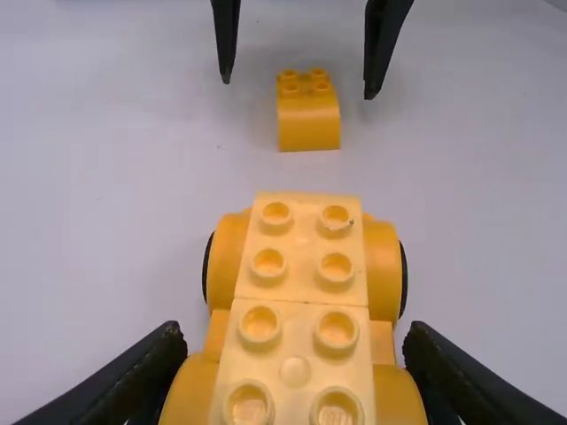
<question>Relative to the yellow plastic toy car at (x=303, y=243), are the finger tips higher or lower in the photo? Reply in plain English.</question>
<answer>The finger tips are lower in the photo.</answer>
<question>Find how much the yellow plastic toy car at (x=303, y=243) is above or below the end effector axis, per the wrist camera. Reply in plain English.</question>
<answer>Target offset 2.6 cm up.</answer>
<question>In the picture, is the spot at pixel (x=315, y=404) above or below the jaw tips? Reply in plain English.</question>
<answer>In the picture, the spot at pixel (x=315, y=404) is below the jaw tips.</answer>
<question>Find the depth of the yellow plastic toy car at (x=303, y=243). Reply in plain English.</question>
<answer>That's 9.0 cm.</answer>
